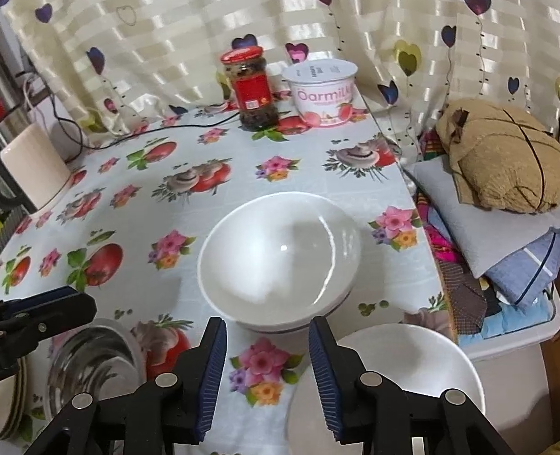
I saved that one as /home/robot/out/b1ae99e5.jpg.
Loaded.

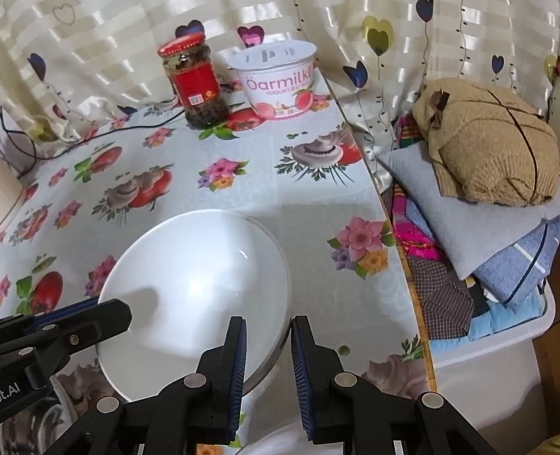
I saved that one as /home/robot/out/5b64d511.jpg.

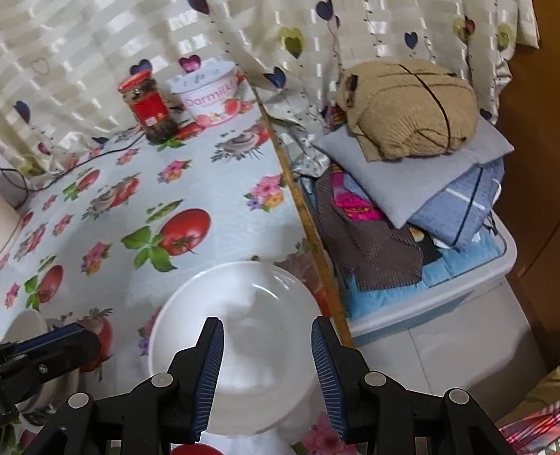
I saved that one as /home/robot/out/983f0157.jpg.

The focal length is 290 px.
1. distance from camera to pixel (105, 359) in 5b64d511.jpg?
From the lens, pixel (105, 359) in 5b64d511.jpg is about 0.116 meters away.
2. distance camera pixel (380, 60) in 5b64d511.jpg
The photo places pixel (380, 60) in 5b64d511.jpg at a depth of 0.423 meters.
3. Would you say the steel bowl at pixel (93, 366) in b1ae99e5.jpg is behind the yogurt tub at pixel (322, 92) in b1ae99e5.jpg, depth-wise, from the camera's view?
No
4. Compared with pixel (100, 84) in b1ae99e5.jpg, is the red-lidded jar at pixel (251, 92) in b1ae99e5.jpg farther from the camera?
No
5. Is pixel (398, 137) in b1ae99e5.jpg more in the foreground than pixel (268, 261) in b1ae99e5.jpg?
No
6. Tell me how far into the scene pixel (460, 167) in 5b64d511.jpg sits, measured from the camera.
Relative to the camera, pixel (460, 167) in 5b64d511.jpg sits at a depth of 0.364 meters.
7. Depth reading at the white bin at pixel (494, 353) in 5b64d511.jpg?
Looking through the camera, the white bin at pixel (494, 353) in 5b64d511.jpg is about 0.416 meters away.
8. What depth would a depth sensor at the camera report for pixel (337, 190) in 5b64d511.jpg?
The distance from the camera to pixel (337, 190) in 5b64d511.jpg is 0.259 meters.
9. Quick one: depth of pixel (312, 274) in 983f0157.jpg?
Pixel (312, 274) in 983f0157.jpg has a depth from the camera of 0.227 meters.
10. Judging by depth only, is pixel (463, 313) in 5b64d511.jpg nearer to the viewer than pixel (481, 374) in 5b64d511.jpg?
Yes
